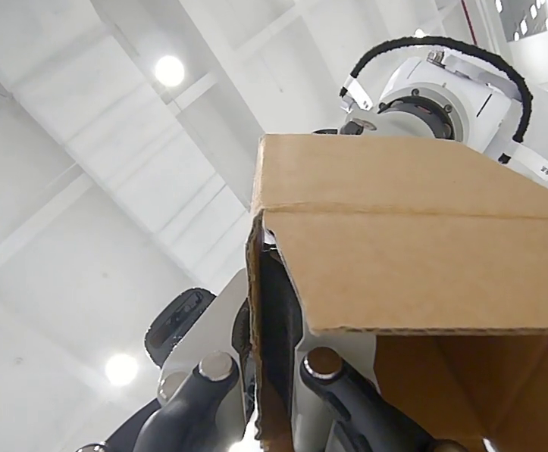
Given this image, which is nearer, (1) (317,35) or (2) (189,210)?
(2) (189,210)

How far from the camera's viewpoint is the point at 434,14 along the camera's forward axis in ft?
22.698

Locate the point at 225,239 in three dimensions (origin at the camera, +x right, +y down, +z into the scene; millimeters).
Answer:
(-561, 168, 4000)

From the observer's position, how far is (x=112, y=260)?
3.573m

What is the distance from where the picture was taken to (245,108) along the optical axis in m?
4.421

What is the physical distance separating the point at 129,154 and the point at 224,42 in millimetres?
1793

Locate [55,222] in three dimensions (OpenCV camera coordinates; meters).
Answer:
(-1.977, -0.015, 3.352)

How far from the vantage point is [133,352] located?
3.559m

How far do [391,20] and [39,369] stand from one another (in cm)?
699.4

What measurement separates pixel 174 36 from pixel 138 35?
0.389 m

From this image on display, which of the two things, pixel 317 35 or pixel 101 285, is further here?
pixel 317 35

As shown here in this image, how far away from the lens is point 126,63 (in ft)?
11.939

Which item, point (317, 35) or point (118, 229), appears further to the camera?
point (317, 35)

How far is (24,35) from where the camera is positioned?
10.516ft

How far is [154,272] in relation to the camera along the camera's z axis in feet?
12.335

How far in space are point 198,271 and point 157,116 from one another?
156.5 cm

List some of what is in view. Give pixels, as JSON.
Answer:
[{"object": "carton", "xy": [503, 314]}]

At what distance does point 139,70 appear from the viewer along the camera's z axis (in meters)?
3.688
